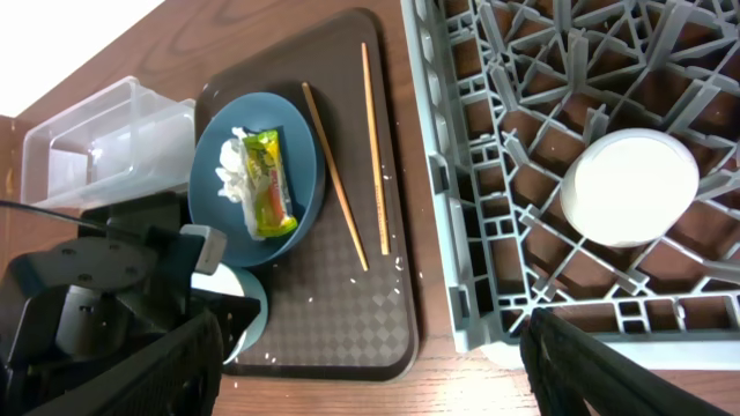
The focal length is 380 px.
Facing the lens head-on, would the white cup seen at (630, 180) be off to your left or right? left
If the white cup were shoved to the right across the picture, would it head toward the middle or the edge? the edge
